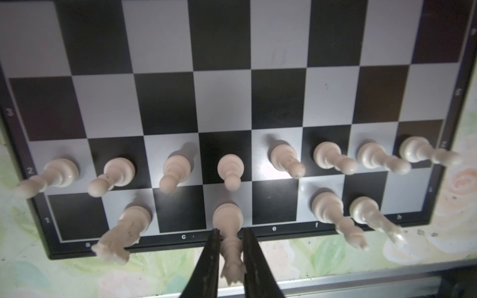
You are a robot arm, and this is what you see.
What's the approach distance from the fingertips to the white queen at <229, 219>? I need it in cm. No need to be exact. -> 1 cm more.
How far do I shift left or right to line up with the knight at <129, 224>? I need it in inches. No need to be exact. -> Roughly 2 in left for the knight at <129, 224>.
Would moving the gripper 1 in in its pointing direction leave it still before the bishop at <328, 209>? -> nope
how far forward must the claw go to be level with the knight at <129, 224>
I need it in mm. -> 6 mm in the pointing direction.
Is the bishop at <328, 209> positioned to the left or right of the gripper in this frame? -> Easy: right.
